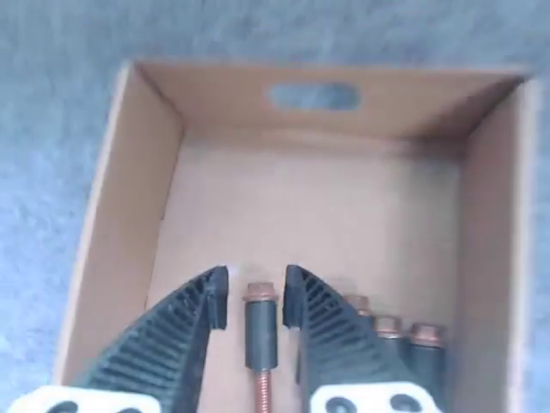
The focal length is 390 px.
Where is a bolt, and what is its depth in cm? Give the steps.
Pixel: (260, 297)
Opposite edges: (246, 347), (277, 347)
Span in pixels = 277 − 246 = 31 px
Real span ≈ 1.6 cm
Depth = focal length × real span ÷ span in pixels = 390 × 1.6 ÷ 31 = 20.1 cm
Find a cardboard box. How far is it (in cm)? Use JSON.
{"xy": [396, 195], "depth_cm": 21.9}
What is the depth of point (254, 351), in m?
0.20
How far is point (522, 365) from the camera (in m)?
0.14
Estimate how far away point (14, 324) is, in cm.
24.5
